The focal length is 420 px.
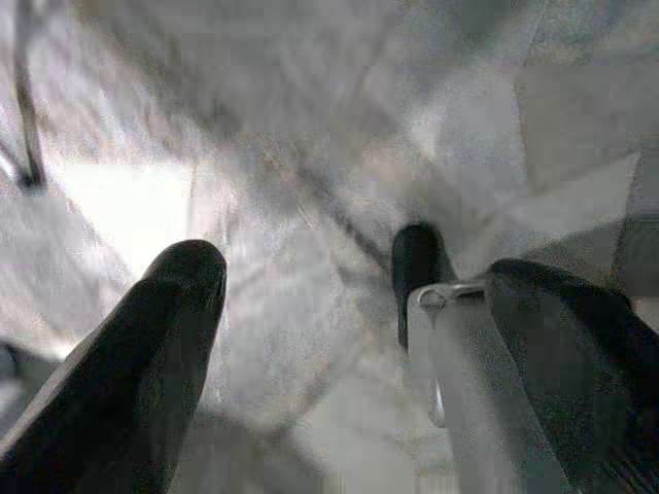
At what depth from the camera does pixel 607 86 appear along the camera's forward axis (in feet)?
1.807

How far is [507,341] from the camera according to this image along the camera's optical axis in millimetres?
96

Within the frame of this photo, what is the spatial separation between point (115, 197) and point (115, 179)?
0.090 feet

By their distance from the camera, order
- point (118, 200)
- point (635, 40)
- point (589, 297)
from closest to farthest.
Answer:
point (589, 297)
point (635, 40)
point (118, 200)

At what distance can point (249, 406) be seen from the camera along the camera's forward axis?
68.5 cm

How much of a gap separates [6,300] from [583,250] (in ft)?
3.049

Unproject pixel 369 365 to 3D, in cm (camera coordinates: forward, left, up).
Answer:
(64.8, -5.7, -18.4)

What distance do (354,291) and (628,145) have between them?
424 millimetres

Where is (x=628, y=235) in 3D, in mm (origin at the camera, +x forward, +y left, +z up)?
(573, -409, 17)

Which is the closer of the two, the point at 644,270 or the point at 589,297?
the point at 589,297

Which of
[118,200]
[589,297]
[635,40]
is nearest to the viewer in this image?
[589,297]

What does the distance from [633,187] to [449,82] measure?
0.288 meters

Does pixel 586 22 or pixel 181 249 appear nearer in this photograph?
pixel 181 249

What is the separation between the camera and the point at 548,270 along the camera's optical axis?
0.086m

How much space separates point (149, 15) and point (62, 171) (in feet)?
0.917

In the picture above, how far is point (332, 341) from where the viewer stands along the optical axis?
649 mm

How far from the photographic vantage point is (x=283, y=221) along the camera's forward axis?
0.628 metres

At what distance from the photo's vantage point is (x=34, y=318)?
28.20 inches

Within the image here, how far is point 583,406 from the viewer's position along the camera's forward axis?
2.70 inches

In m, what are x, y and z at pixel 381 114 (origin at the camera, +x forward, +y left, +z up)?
(0.589, -0.069, 0.187)

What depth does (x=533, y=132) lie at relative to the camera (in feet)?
1.869

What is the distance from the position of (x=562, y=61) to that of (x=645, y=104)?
0.398ft
